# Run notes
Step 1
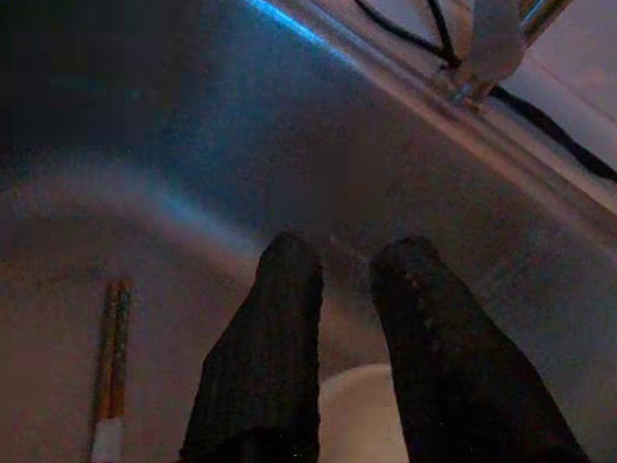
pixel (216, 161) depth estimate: 0.314 metres
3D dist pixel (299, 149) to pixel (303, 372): 0.248 metres
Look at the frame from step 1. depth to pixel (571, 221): 0.290 metres
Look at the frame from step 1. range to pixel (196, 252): 0.334 metres
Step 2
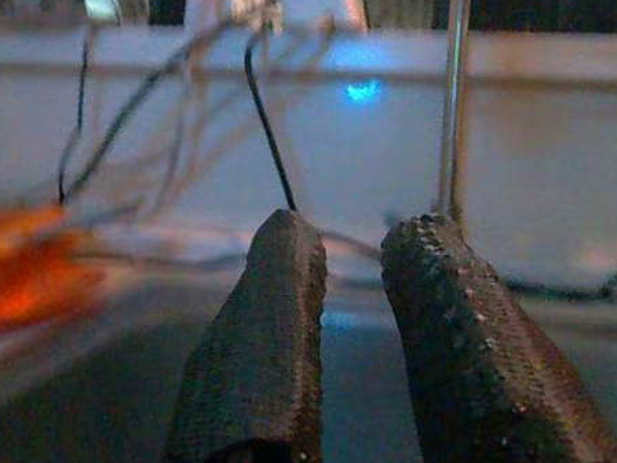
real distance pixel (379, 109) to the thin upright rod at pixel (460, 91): 0.083 metres
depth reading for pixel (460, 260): 0.083 metres
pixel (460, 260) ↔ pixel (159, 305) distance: 0.401 metres
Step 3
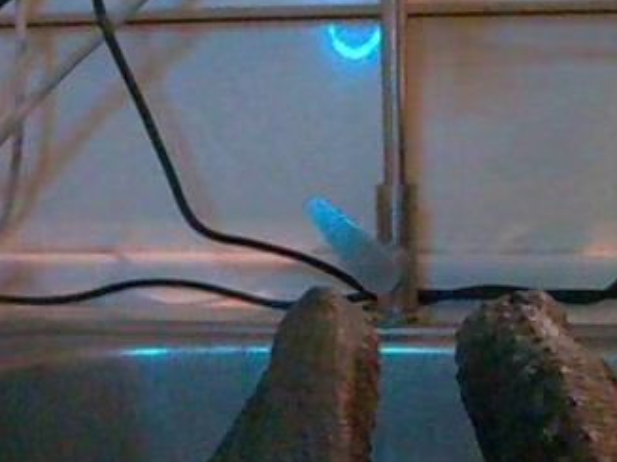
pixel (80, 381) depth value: 0.448 metres
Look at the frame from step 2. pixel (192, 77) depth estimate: 0.532 metres
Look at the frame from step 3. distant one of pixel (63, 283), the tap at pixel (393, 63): pixel (63, 283)
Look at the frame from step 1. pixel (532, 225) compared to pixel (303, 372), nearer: pixel (303, 372)
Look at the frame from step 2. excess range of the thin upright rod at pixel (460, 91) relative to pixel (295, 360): 0.386 metres
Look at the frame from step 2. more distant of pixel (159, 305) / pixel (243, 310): pixel (159, 305)
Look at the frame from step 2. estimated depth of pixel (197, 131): 0.544 metres
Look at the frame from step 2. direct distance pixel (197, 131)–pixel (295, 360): 0.505 metres
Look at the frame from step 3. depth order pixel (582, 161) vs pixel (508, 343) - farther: pixel (582, 161)
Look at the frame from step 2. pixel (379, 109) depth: 0.507 metres
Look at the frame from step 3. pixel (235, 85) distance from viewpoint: 0.522 metres
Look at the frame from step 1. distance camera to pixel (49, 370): 0.248 metres
